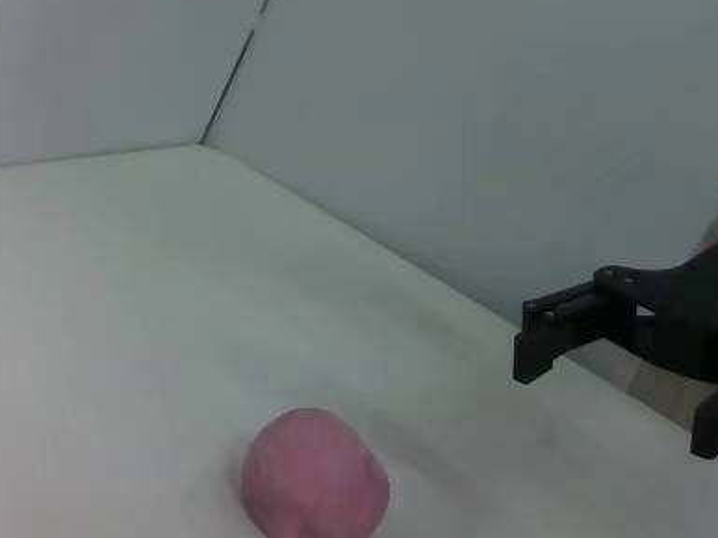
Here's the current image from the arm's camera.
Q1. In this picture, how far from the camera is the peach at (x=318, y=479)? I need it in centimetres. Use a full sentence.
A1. In this image, the depth of the peach at (x=318, y=479) is roughly 45.9 cm.

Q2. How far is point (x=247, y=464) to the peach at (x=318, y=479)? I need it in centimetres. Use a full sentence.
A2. A straight line from point (x=247, y=464) to the peach at (x=318, y=479) would be 4.1 cm long.

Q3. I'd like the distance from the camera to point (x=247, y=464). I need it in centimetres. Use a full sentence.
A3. Relative to the camera, point (x=247, y=464) sits at a depth of 48.5 cm.

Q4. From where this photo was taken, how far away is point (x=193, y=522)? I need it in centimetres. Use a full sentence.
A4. Point (x=193, y=522) is at a depth of 45.8 cm.

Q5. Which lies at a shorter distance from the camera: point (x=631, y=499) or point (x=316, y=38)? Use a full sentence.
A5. Out of point (x=631, y=499) and point (x=316, y=38), closest to the camera is point (x=631, y=499).

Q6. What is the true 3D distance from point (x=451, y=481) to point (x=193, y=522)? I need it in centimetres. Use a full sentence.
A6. As the crow flies, point (x=451, y=481) to point (x=193, y=522) is 17.8 cm.

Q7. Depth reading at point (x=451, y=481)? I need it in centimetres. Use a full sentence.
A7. The camera is separated from point (x=451, y=481) by 59.4 cm.

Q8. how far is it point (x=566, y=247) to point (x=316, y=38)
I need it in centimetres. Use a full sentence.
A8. The Euclidean distance from point (x=566, y=247) to point (x=316, y=38) measures 25.5 cm.

